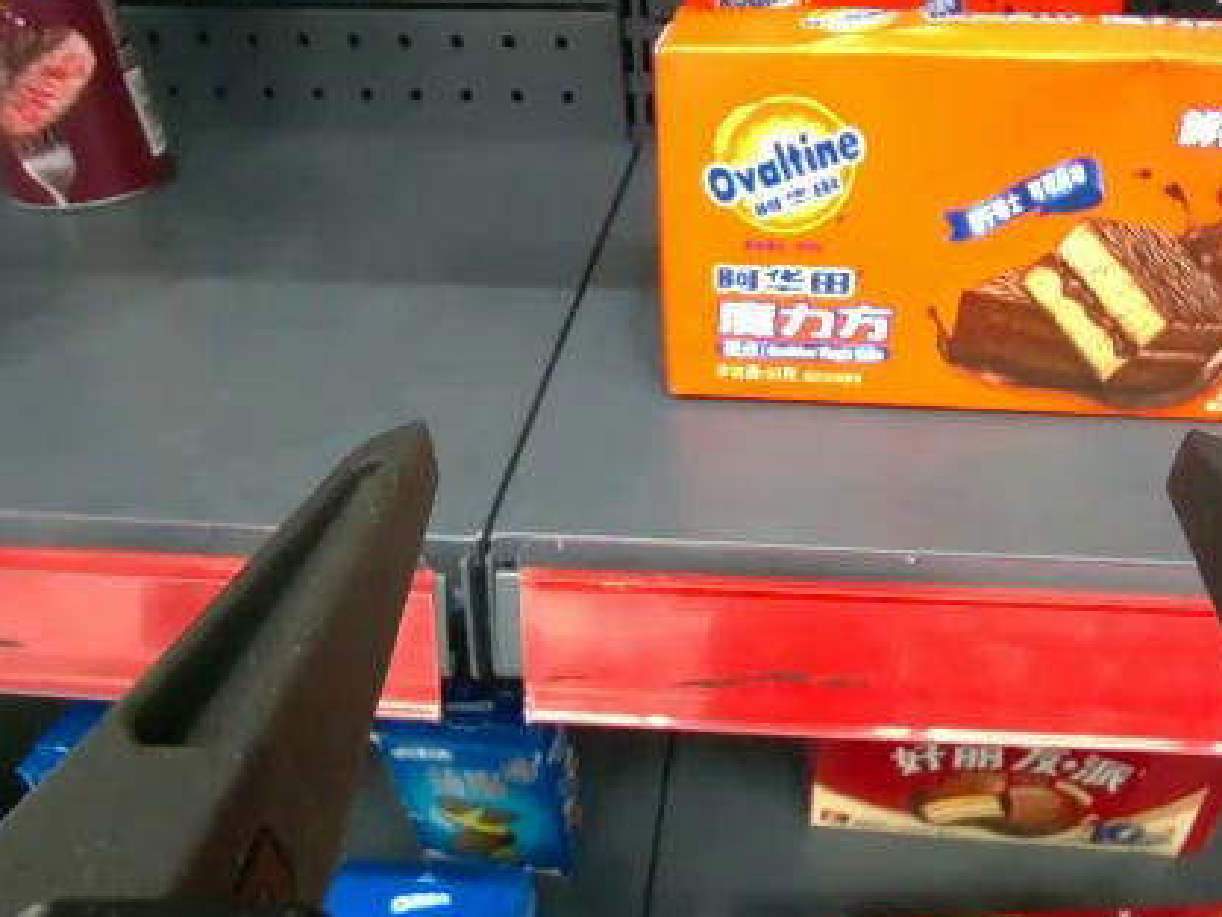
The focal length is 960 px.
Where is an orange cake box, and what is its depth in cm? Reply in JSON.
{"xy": [1026, 210], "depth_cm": 24.8}
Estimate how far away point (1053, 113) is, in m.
0.23
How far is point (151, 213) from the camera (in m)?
0.40
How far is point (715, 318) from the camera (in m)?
0.27
